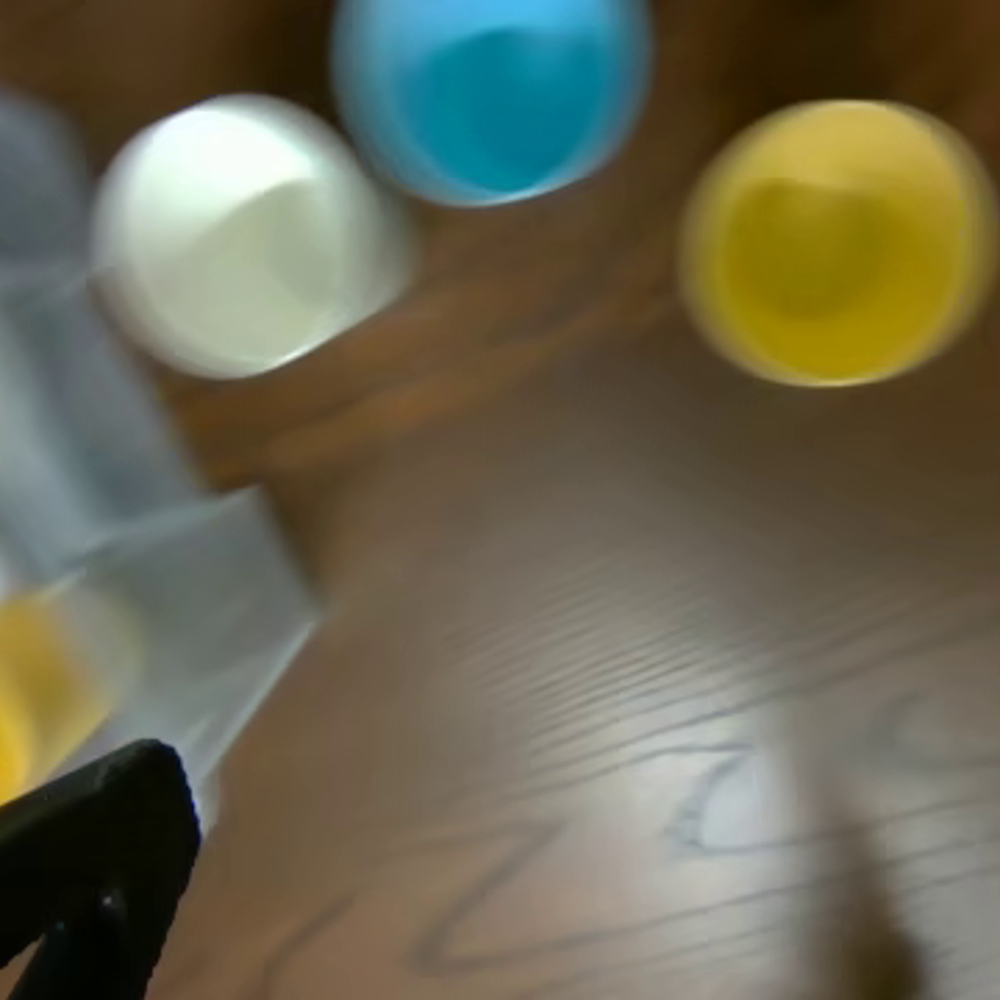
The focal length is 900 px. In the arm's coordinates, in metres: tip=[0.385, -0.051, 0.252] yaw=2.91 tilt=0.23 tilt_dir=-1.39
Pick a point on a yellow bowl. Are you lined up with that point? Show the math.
Yellow bowl: pixel (837, 231)
Where the gripper would land: (677, 438)
Gap right in the picture ~ 0.051 m
Gap up in the picture ~ 0.075 m
Picture right, in the arm's axes = (cos(yaw), sin(yaw)) = (cos(2.91), sin(2.91)) = (-0.973, 0.230)
Picture up, in the arm's axes = (-sin(yaw), cos(yaw)) = (-0.230, -0.973)
Move = gap right * picture right + gap up * picture up = 0.051 * (-0.973, 0.230) + 0.075 * (-0.230, -0.973) = (-0.067, -0.061) m
New position = tip + move = (0.385, -0.051) + (-0.067, -0.061) = (0.318, -0.112) m
Distance to move = sqrt((-0.067)**2 + (-0.061)**2) = 0.091 m
Lined up (within 0.02 m)? 0.091 >= 0.02, so no
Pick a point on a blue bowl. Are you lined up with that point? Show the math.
Blue bowl: pixel (487, 84)
Where the gripper would land: (677, 438)
Gap right in the picture ~ -0.060 m
Gap up in the picture ~ 0.117 m
Picture right, in the arm's axes = (cos(yaw), sin(yaw)) = (cos(2.91), sin(2.91)) = (-0.973, 0.230)
Picture up, in the arm's axes = (-sin(yaw), cos(yaw)) = (-0.230, -0.973)
Move = gap right * picture right + gap up * picture up = -0.060 * (-0.973, 0.230) + 0.117 * (-0.230, -0.973) = (0.031, -0.128) m
New position = tip + move = (0.385, -0.051) + (0.031, -0.128) = (0.416, -0.179) m
Distance to move = sqrt(0.031**2 + (-0.128)**2) = 0.132 m
Lined up (within 0.02 m)? 0.132 >= 0.02, so no
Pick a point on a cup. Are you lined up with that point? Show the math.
Cup: pixel (251, 240)
Where the gripper would land: (677, 438)
Gap right in the picture ~ -0.136 m
Gap up in the picture ~ 0.071 m
Picture right, in the arm's axes = (cos(yaw), sin(yaw)) = (cos(2.91), sin(2.91)) = (-0.973, 0.230)
Picture up, in the arm's axes = (-sin(yaw), cos(yaw)) = (-0.230, -0.973)
Move = gap right * picture right + gap up * picture up = -0.136 * (-0.973, 0.230) + 0.071 * (-0.230, -0.973) = (0.116, -0.100) m
New position = tip + move = (0.385, -0.051) + (0.116, -0.100) = (0.501, -0.151) m
Distance to move = sqrt(0.116**2 + (-0.100)**2) = 0.153 m
Lined up (within 0.02 m)? 0.153 >= 0.02, so no
